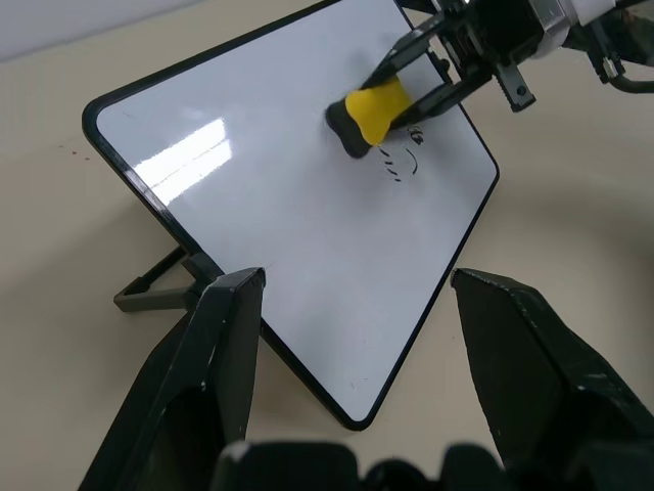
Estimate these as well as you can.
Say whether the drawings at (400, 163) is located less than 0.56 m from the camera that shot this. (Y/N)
Y

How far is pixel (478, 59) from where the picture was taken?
0.242 m

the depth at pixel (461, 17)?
0.232 m

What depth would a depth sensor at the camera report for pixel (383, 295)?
0.235 m

